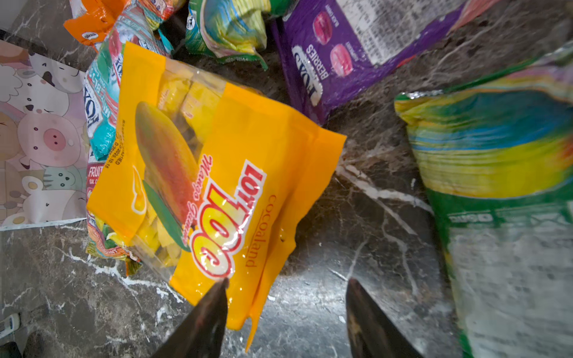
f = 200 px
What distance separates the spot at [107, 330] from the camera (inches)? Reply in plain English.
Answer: The range from the camera to the spot at [107, 330] is 10.4 inches.
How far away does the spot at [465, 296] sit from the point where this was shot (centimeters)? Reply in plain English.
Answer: The spot at [465, 296] is at a depth of 9.9 centimeters.
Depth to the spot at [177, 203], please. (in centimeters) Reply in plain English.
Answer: From where the picture was taken, the spot at [177, 203] is about 12.5 centimeters away.
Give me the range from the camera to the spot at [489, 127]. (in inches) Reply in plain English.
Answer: In this image, the depth of the spot at [489, 127] is roughly 3.6 inches.
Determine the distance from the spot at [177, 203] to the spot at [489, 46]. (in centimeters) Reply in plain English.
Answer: The actual distance between the spot at [177, 203] and the spot at [489, 46] is close to 20.0 centimeters.
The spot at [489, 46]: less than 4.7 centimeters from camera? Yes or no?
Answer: no
